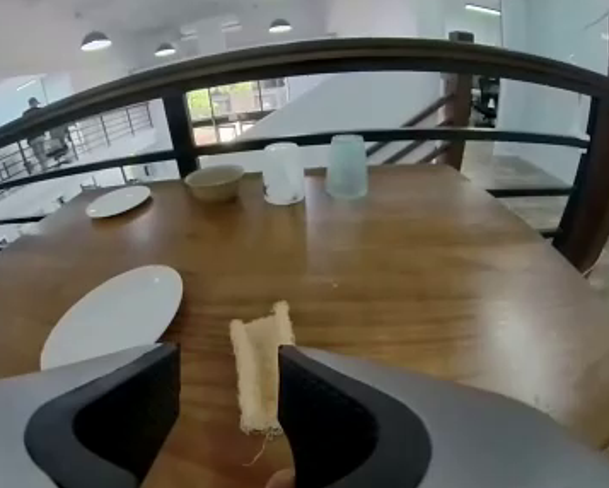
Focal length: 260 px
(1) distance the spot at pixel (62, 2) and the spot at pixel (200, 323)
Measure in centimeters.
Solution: About 531.1 cm, straight-line.
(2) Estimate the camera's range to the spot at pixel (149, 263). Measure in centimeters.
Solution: 31.5 cm or so.
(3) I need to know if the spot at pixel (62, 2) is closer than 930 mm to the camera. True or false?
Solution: false
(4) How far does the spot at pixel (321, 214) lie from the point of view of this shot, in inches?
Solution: The depth is 16.8 in.
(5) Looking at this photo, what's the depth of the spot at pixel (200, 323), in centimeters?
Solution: 24.2 cm from the camera.
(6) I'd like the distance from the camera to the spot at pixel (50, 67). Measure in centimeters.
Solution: Close to 222.5 cm.
